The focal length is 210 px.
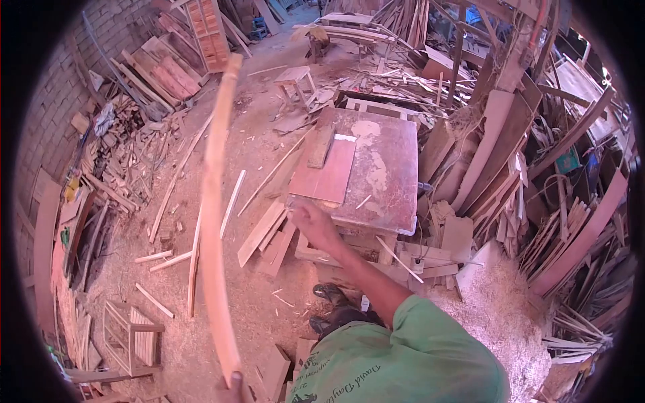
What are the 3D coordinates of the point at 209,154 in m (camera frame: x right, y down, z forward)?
(-0.292, -0.128, 0.433)

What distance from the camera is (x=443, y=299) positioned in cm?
126.5

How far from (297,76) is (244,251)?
1.68 m

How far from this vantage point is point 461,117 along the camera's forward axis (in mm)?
1005

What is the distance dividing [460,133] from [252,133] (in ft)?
6.56

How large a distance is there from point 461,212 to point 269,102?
2444mm

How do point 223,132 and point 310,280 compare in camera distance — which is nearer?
point 223,132

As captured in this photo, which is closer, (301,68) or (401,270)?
(401,270)

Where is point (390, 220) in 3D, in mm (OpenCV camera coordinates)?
(249, 55, 812)

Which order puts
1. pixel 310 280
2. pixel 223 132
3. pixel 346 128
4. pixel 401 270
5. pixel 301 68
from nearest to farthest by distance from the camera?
pixel 223 132 < pixel 401 270 < pixel 346 128 < pixel 310 280 < pixel 301 68

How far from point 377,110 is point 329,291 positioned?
4.208 ft

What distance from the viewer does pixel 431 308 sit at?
336 mm

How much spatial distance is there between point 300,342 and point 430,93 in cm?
285.6

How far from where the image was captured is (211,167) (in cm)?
42.2

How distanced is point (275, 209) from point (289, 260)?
396mm

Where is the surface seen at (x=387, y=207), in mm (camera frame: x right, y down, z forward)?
(245, 4, 840)

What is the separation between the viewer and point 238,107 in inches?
89.30

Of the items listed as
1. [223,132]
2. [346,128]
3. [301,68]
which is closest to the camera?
[223,132]

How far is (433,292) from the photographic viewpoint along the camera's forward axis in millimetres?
1313

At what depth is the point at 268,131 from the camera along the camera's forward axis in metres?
2.05

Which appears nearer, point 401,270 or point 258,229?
point 401,270

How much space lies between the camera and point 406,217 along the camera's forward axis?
0.81 meters

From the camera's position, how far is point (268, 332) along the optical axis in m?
1.29
